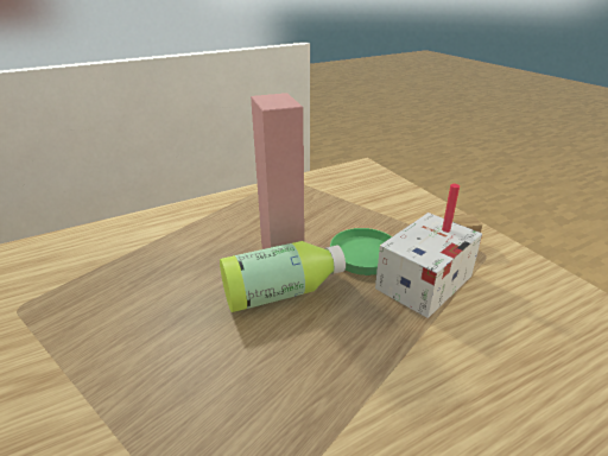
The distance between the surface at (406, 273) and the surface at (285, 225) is 140 mm.
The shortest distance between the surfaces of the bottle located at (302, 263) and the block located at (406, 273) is 34 mm.
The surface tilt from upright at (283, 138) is 0°.
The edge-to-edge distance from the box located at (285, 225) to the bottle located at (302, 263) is 9 mm.
